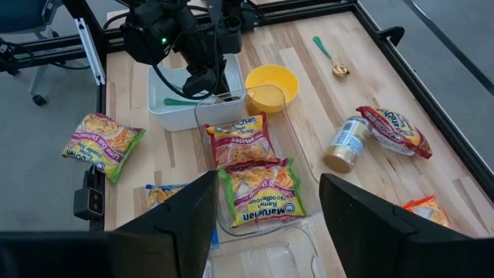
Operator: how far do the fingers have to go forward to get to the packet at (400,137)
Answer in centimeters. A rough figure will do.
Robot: 34
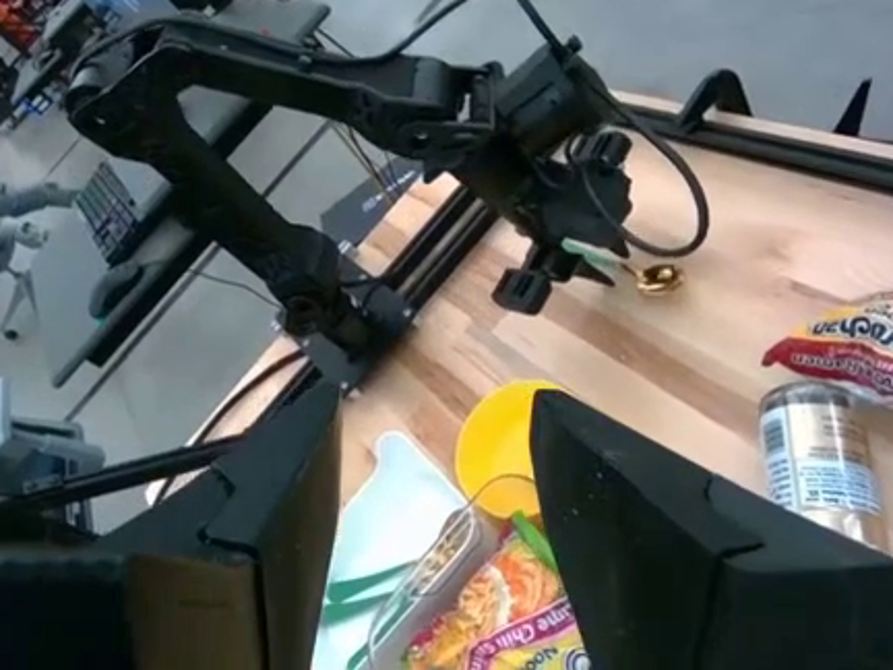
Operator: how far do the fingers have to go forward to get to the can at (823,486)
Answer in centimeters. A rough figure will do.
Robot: 24
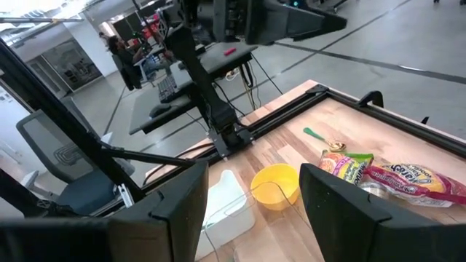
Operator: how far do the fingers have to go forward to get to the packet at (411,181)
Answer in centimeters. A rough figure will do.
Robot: 25
